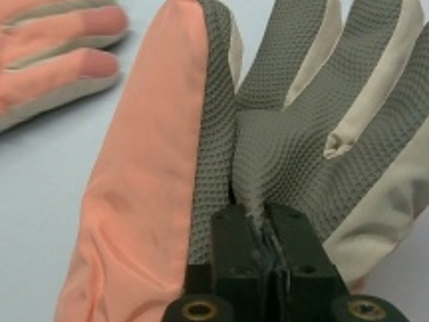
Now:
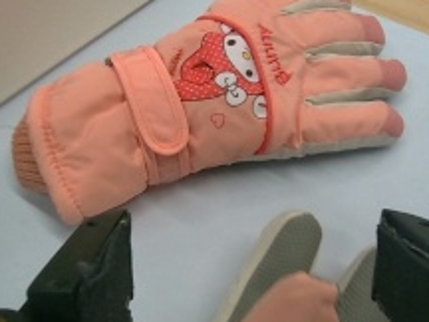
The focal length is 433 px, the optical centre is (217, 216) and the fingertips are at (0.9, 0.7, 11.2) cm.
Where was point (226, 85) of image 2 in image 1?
out of view
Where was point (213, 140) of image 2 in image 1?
out of view
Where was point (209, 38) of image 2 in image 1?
out of view
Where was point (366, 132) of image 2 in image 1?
[63, 80]
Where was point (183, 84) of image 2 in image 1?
out of view
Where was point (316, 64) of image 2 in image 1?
[16, 33]
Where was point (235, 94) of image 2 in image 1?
out of view
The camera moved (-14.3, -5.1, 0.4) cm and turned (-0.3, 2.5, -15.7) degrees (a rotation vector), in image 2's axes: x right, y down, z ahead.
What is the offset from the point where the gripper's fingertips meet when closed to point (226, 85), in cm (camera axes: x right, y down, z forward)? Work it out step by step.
In image 1: out of view, so can't triangulate
Depth by eye ≈ 20.5 cm
Right of the camera = (x − centre x) × depth ÷ focal length = (226 − 217) × 20.5 ÷ 433 = 0.4 cm
Down from the camera = (y − centre y) × depth ÷ focal length = (85 − 216) × 20.5 ÷ 433 = -6.2 cm
Offset = (right, down, depth) − fingertips = (0.4, -6.2, 20.5) − (0.9, 0.7, 11.2) = (-0.5, -6.9, 9.3) cm
If I closed now, would that point be between the fingertips? no
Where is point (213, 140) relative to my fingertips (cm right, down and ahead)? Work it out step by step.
In image 1: out of view, so can't triangulate
Depth by eye ≈ 20.5 cm
Right of the camera = (x − centre x) × depth ÷ focal length = (213 − 217) × 20.5 ÷ 433 = -0.2 cm
Down from the camera = (y − centre y) × depth ÷ focal length = (140 − 216) × 20.5 ÷ 433 = -3.6 cm
Offset = (right, down, depth) − fingertips = (-0.2, -3.6, 20.5) − (0.9, 0.7, 11.2) = (-1.1, -4.3, 9.3) cm
If I closed now, would that point be between the fingertips? no
